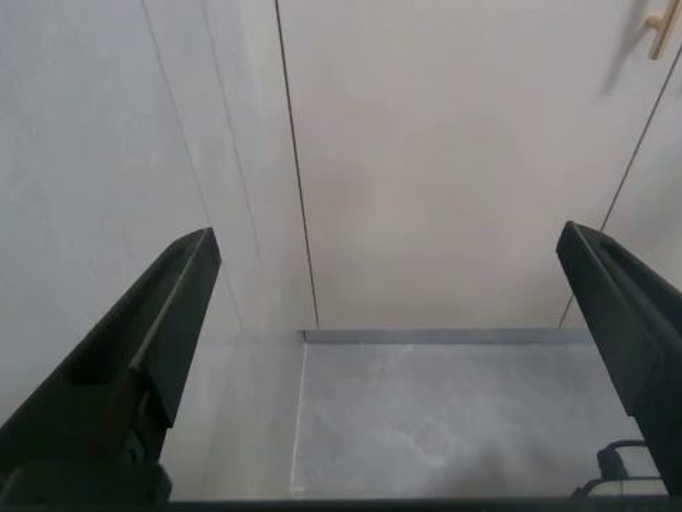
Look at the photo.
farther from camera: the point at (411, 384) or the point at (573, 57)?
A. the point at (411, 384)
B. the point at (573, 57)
A

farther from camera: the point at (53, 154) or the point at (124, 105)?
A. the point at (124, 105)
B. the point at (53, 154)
A

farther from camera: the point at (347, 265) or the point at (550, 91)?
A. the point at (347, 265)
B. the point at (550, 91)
A

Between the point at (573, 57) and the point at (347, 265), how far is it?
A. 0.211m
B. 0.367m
B

